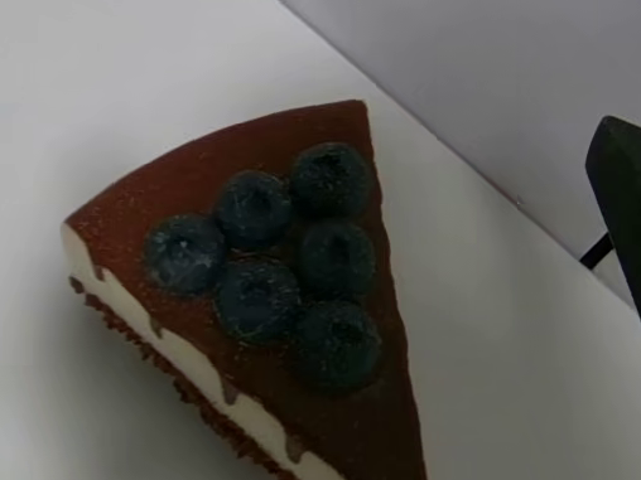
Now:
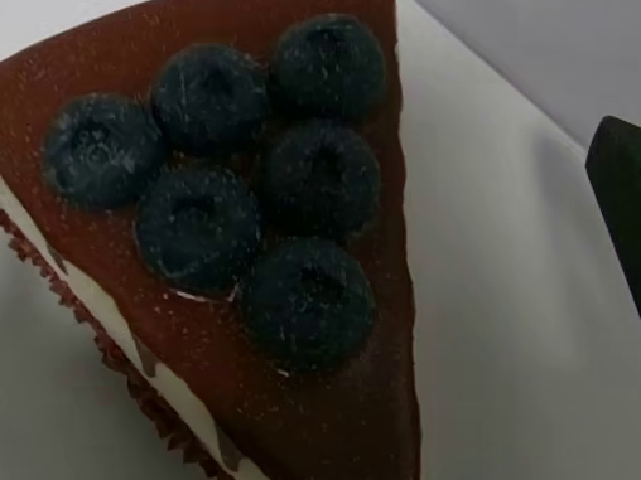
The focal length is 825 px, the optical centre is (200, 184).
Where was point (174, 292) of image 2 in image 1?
[246, 346]
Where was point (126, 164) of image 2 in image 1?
[206, 263]
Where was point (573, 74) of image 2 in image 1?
[520, 168]
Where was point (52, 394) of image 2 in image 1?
[128, 424]
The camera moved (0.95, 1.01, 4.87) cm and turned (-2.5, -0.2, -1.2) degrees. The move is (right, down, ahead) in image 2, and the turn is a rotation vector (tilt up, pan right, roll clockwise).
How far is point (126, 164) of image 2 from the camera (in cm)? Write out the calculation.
Same point in image 1: (206, 263)
Lens distortion: small
Without the rotation = (206, 263) rotated by (2.5, 0.2, 1.2) degrees = (208, 227)
Disparity in x = 208 - 126 = 82 px
Pixels from centre = 208 - 200 = 8 px
Depth = (focal length * move right - pixels from centre * move ahead) / disparity = (825 * 0.95 - 8 * 4.87) / 82 = (783.75 - 38.96) / 82 = 744.79 / 82 = 9.1 cm
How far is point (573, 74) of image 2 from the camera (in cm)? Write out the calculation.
Same point in image 1: (520, 168)
Lens distortion: small
Without the rotation = (520, 168) rotated by (2.5, 0.2, 1.2) degrees = (524, 139)
Disparity in y = 139 - 74 = 65 px
Pixels from centre = 139 - 184 = -45 px
Depth = (focal length * move down - pixels from centre * move ahead) / disparity = (825 * 1.01 - (-45) * 4.87) / 65 = (833.25 - (-219.15)) / 65 = 1052.4 / 65 = 16.2 cm
